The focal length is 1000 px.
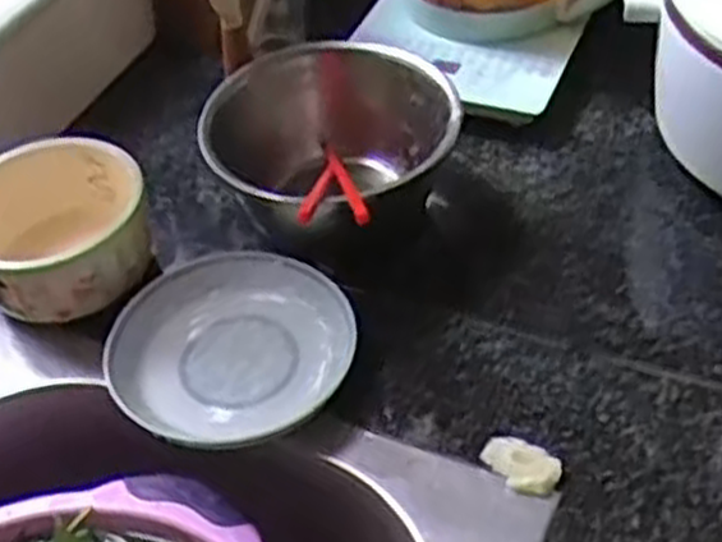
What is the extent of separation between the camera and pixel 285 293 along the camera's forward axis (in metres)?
0.651

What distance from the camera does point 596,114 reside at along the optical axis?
80.3 cm

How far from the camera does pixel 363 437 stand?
1.925 ft

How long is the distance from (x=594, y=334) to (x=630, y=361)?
3.2 cm

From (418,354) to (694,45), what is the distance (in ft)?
0.838

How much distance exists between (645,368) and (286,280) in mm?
233

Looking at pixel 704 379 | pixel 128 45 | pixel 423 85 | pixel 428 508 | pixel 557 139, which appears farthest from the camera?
pixel 128 45

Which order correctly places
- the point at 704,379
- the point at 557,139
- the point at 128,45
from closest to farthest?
1. the point at 704,379
2. the point at 557,139
3. the point at 128,45

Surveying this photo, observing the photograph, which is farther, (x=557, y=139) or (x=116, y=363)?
(x=557, y=139)

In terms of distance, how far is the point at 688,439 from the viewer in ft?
1.923

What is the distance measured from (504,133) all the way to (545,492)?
315 mm

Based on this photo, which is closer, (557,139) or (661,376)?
(661,376)

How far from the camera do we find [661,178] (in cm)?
72.6

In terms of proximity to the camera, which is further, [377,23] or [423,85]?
[377,23]

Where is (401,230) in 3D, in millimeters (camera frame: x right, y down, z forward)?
(28, -28, 694)

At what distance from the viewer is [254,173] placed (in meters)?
0.720

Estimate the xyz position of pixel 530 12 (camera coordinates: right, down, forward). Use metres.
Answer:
(0.130, -0.198, 0.770)

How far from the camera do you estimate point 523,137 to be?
77.5cm

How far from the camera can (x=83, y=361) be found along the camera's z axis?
2.184 feet

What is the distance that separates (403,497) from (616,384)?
0.507 ft

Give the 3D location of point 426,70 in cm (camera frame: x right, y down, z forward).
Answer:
(4.5, -13.9, 69.8)

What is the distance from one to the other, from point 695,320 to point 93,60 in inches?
22.00

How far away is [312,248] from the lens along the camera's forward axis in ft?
2.202
